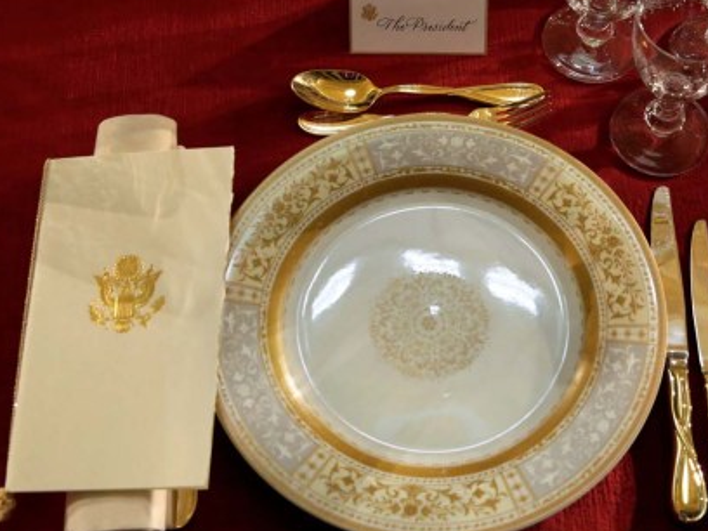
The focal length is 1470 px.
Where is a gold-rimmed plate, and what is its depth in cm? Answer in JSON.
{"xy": [438, 330], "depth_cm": 100.3}
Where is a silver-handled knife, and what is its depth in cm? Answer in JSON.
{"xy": [675, 367], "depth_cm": 99.2}
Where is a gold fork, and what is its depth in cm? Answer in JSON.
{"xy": [481, 113], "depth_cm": 108.6}
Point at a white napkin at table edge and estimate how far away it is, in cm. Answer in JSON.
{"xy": [132, 500], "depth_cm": 90.3}
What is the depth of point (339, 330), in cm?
99.9
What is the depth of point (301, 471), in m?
0.927
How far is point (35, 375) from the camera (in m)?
0.923
